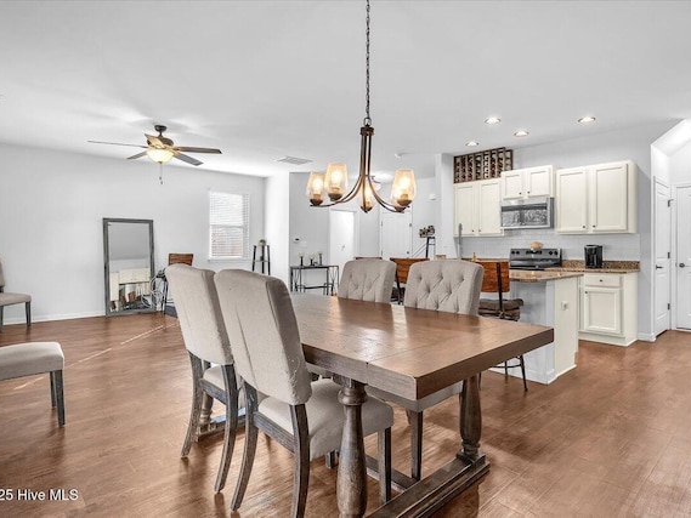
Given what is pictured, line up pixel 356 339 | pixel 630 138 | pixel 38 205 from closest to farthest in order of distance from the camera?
pixel 356 339 → pixel 630 138 → pixel 38 205

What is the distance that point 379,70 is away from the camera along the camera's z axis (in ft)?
11.2

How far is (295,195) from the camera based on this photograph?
7.94 meters

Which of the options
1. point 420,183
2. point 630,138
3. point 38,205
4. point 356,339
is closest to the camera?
point 356,339

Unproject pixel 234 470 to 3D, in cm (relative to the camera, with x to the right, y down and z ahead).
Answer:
(-56, 107, 210)

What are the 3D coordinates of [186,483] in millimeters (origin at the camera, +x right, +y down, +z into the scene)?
(-755, 1068, 1982)

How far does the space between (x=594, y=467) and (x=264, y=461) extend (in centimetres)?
170

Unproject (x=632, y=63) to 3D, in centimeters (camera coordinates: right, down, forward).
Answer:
(227, -155, 322)

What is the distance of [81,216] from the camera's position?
6.48 metres

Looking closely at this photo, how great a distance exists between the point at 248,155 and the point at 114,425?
475 centimetres

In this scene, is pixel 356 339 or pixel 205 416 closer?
pixel 356 339

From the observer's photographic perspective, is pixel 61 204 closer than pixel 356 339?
No

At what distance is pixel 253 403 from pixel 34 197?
20.1 ft

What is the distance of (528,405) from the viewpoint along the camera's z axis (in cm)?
289

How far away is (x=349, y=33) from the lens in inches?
112

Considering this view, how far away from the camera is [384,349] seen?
4.80 ft

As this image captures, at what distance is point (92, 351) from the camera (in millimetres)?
4469

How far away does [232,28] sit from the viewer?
280 centimetres

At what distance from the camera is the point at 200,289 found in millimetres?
1877

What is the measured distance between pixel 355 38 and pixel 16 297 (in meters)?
5.28

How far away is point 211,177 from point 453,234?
4.53 m

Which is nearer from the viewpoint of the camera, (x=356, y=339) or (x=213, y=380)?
(x=356, y=339)

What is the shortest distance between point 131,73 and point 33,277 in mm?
4198
